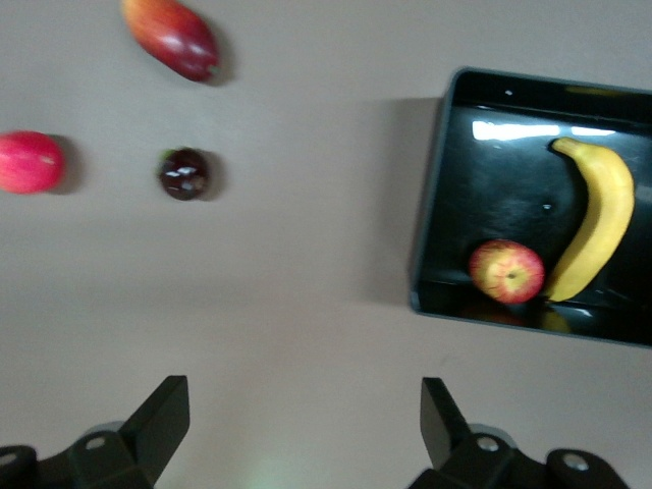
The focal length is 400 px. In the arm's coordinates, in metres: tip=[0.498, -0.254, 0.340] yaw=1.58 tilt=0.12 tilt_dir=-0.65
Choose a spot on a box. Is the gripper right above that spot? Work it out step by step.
Box: pixel (496, 182)
Going straight down, the gripper lands at: (340, 248)
Offset right in the picture ≈ 0.188 m
Offset up in the picture ≈ 0.079 m
Picture right, in the arm's axes = (cos(yaw), sin(yaw)) = (cos(1.58), sin(1.58)) = (-0.009, 1.000)
Picture up, in the arm's axes = (-sin(yaw), cos(yaw)) = (-1.000, -0.009)
Move = offset right · picture right + offset up · picture up = 0.188 · (-0.009, 1.000) + 0.079 · (-1.000, -0.009) = (-0.081, 0.187) m
Goal = tip + move = (0.498, -0.254) + (-0.081, 0.187) = (0.417, -0.067) m
Distance to move = √((-0.081)² + 0.187²) = 0.204 m
Lined up (within 0.02 m)? 0.204 ≥ 0.02, so no
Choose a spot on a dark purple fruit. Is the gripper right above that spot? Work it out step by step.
Dark purple fruit: pixel (184, 175)
Going straight down, the gripper lands at: (340, 248)
Offset right in the picture ≈ -0.172 m
Offset up in the picture ≈ 0.096 m
Picture right, in the arm's axes = (cos(yaw), sin(yaw)) = (cos(1.58), sin(1.58)) = (-0.009, 1.000)
Picture up, in the arm's axes = (-sin(yaw), cos(yaw)) = (-1.000, -0.009)
Move = offset right · picture right + offset up · picture up = -0.172 · (-0.009, 1.000) + 0.096 · (-1.000, -0.009) = (-0.094, -0.173) m
Goal = tip + move = (0.498, -0.254) + (-0.094, -0.173) = (0.404, -0.427) m
Distance to move = √((-0.094)² + (-0.173)²) = 0.197 m
Lined up (within 0.02 m)? 0.197 ≥ 0.02, so no
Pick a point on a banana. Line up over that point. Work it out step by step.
Banana: pixel (603, 168)
Going straight down, the gripper lands at: (340, 248)
Offset right in the picture ≈ 0.291 m
Offset up in the picture ≈ 0.093 m
Picture right, in the arm's axes = (cos(yaw), sin(yaw)) = (cos(1.58), sin(1.58)) = (-0.009, 1.000)
Picture up, in the arm's axes = (-sin(yaw), cos(yaw)) = (-1.000, -0.009)
Move = offset right · picture right + offset up · picture up = 0.291 · (-0.009, 1.000) + 0.093 · (-1.000, -0.009) = (-0.096, 0.290) m
Goal = tip + move = (0.498, -0.254) + (-0.096, 0.290) = (0.402, 0.036) m
Distance to move = √((-0.096)² + 0.290²) = 0.305 m
Lined up to begin with (within 0.02 m)? 0.305 ≥ 0.02, so no
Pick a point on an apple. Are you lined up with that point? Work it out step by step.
Apple: pixel (507, 270)
Going straight down, the gripper lands at: (340, 248)
Offset right in the picture ≈ 0.183 m
Offset up in the picture ≈ -0.013 m
Picture right, in the arm's axes = (cos(yaw), sin(yaw)) = (cos(1.58), sin(1.58)) = (-0.009, 1.000)
Picture up, in the arm's axes = (-sin(yaw), cos(yaw)) = (-1.000, -0.009)
Move = offset right · picture right + offset up · picture up = 0.183 · (-0.009, 1.000) + (-0.013) · (-1.000, -0.009) = (0.011, 0.183) m
Goal = tip + move = (0.498, -0.254) + (0.011, 0.183) = (0.509, -0.071) m
Distance to move = √(0.011² + 0.183²) = 0.183 m
Lined up (within 0.02 m)? 0.183 ≥ 0.02, so no
